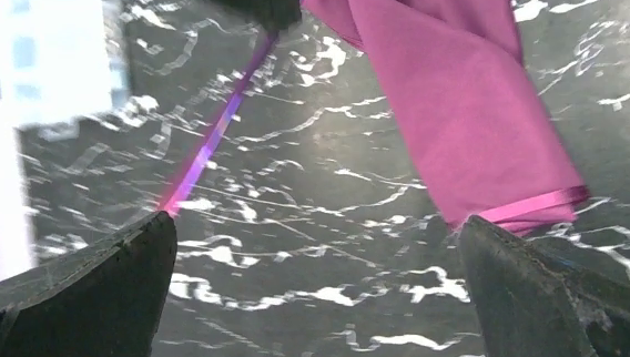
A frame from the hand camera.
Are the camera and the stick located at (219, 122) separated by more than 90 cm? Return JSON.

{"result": false}

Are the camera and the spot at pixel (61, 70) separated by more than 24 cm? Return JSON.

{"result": true}

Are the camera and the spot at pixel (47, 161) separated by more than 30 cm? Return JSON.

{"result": true}

